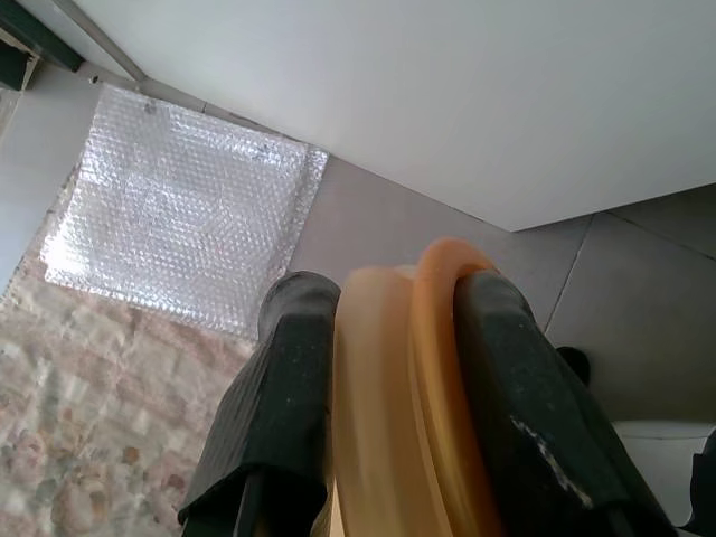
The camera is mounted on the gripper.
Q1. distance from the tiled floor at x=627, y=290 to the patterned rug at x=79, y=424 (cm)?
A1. 80.8

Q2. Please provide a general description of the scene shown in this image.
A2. A gripper with dark jaws holds a smooth, curved orange object above a grey tiled floor. A sheet of bubble wrap lies to the left, partly over a faded, floral-patterned covering. A plain white panel occupies the upper part of the view.

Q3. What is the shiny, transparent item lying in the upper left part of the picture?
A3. Bubble wrap

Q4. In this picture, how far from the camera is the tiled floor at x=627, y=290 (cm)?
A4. 66.7

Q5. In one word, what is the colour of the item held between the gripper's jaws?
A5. Orange

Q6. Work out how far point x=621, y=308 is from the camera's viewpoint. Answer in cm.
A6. 66.7

